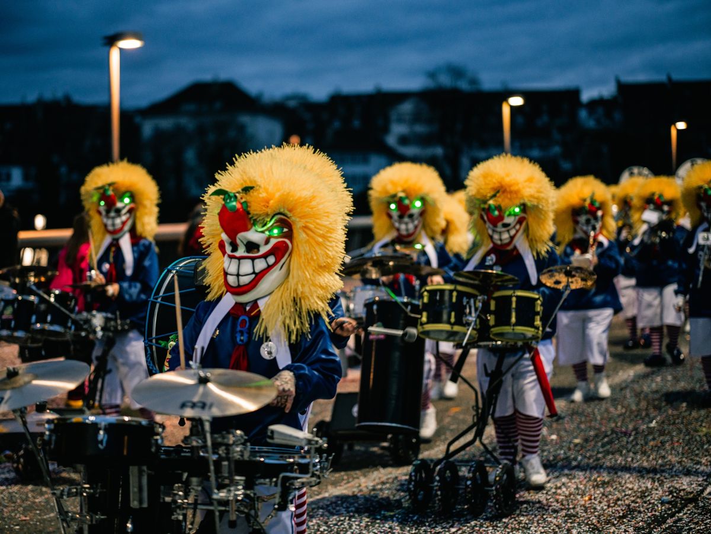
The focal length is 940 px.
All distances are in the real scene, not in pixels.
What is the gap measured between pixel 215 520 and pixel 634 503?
3.58 metres

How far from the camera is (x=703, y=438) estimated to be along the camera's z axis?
7.89 meters

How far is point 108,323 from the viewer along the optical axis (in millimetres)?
7352

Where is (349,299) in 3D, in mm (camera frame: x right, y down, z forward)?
(-48, 249, 7242)

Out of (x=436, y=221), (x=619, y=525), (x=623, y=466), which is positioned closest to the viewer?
(x=619, y=525)

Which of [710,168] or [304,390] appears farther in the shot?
[710,168]

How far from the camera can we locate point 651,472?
6984 millimetres

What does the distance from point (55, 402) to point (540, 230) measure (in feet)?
17.4

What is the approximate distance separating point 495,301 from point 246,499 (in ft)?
9.29

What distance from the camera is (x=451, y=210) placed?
1107 cm

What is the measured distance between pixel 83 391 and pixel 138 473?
4645 millimetres

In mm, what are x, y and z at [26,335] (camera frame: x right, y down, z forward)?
(-2388, 496, 6820)

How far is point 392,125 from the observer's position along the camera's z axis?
75000 millimetres

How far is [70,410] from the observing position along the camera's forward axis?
7367mm

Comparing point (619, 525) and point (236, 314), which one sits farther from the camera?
point (619, 525)

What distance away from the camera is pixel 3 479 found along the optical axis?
702 centimetres

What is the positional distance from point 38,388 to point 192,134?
71.9 meters

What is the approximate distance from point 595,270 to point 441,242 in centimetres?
169

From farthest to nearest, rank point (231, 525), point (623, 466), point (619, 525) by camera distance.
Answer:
point (623, 466)
point (619, 525)
point (231, 525)

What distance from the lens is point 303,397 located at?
418 cm

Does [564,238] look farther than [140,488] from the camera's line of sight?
Yes

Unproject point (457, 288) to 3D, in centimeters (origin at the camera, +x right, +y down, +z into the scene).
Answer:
(65, 13, 596)

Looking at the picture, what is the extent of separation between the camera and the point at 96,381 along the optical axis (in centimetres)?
757
